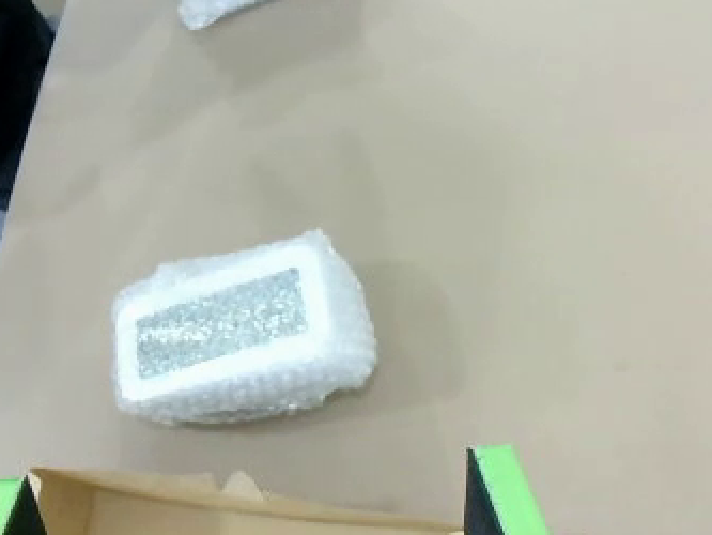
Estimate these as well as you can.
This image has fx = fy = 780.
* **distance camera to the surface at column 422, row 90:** 54.7 centimeters
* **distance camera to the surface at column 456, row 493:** 44.5 centimeters
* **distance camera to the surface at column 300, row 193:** 53.1 centimeters
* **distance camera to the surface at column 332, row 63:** 56.7 centimeters
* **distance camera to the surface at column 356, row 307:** 44.5 centimeters
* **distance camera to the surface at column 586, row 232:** 49.1 centimeters
